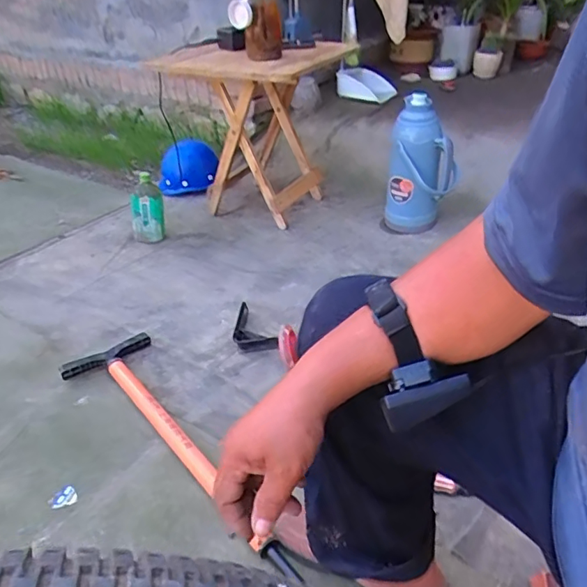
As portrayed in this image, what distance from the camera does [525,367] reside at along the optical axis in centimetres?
44.0

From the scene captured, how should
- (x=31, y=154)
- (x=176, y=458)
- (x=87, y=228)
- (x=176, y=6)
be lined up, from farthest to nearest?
1. (x=31, y=154)
2. (x=87, y=228)
3. (x=176, y=6)
4. (x=176, y=458)

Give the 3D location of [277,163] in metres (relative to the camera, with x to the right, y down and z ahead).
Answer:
(-0.060, -0.477, 1.904)

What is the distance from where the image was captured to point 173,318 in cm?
127.4

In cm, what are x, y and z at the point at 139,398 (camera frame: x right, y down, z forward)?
(-31.1, 21.2, 105.1)

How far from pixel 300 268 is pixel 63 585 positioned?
125.0cm

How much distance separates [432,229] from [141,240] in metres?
0.879

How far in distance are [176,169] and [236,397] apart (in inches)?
42.70

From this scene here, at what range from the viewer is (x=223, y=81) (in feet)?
4.343

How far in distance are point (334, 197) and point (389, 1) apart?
3.438 ft

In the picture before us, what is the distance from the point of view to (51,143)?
2257 millimetres

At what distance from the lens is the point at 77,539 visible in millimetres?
797

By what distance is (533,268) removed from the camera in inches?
13.59

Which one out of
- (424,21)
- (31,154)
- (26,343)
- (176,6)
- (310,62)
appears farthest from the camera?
(424,21)

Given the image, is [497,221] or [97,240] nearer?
[497,221]

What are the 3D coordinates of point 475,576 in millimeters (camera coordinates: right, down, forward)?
(263, 409, 749)

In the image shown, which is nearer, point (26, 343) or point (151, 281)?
point (26, 343)

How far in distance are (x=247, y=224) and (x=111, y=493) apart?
3.083ft

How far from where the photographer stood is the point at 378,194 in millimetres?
1690

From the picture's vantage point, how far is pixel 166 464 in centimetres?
93.2

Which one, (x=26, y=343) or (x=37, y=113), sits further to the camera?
(x=37, y=113)

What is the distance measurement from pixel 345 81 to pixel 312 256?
3.686ft

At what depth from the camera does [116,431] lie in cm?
100.0
